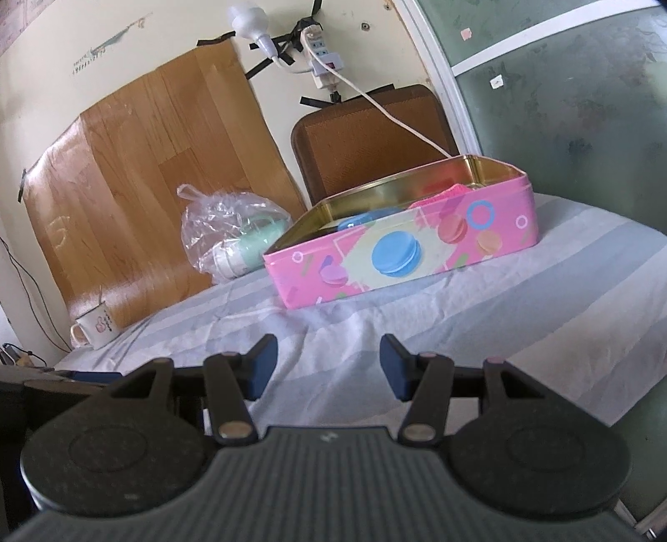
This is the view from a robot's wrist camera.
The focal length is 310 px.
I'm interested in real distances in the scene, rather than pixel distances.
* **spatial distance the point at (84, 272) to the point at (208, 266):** 36.5cm
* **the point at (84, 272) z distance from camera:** 55.1cm
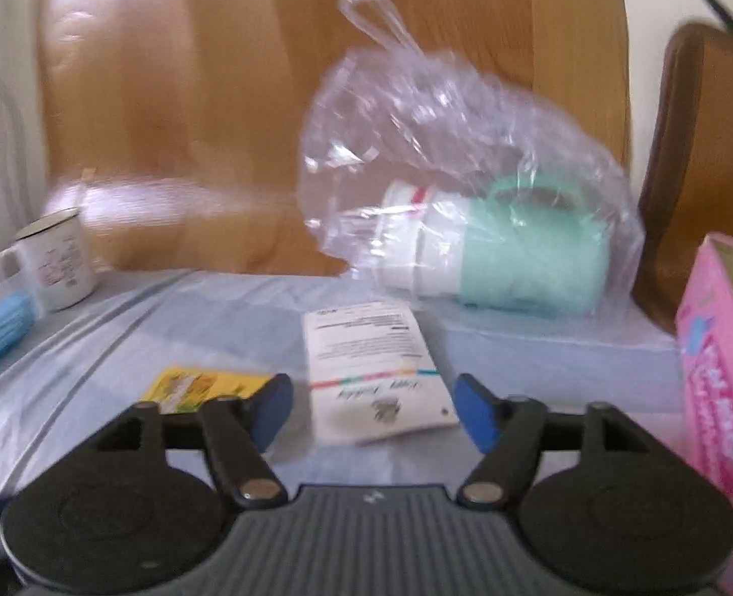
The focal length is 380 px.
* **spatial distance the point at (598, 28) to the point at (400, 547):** 33.9cm
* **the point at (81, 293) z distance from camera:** 29.0cm
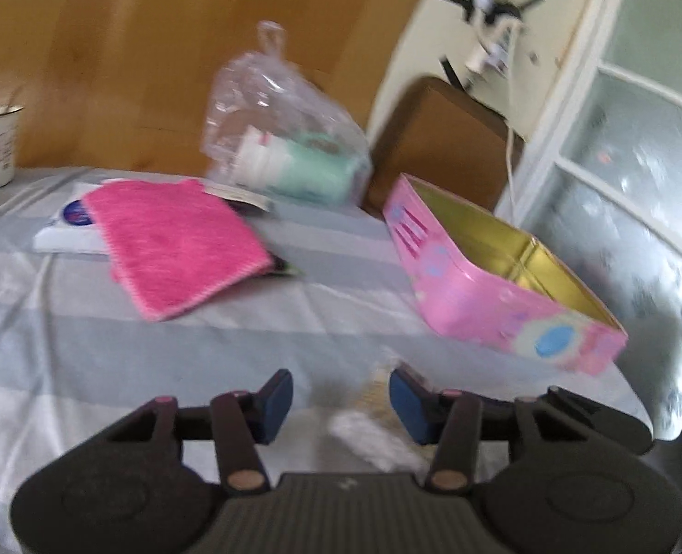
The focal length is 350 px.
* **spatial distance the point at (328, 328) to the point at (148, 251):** 13.9cm
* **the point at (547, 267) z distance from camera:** 52.8cm
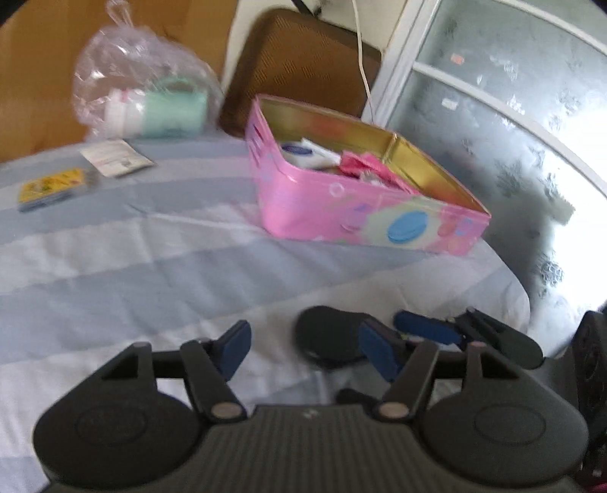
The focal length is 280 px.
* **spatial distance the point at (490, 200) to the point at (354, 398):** 53.1cm
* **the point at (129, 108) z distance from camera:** 28.6cm
